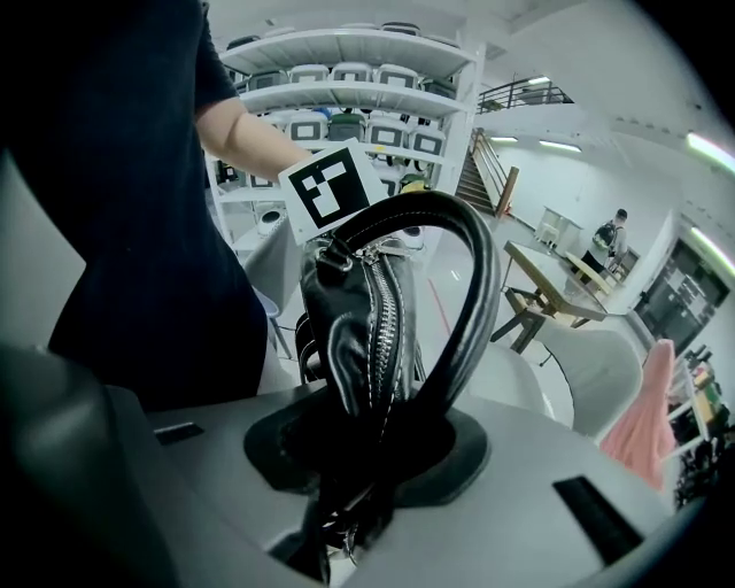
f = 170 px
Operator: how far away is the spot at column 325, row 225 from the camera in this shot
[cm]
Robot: 13.6 cm.
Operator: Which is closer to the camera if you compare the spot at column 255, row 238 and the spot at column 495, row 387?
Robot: The spot at column 495, row 387.
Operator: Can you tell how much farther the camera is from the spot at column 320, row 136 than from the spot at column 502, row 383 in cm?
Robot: 53.8 cm.
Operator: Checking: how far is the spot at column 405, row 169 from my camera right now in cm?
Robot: 154.5 cm.
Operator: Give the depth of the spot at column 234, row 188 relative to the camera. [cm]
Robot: 124.9 cm.
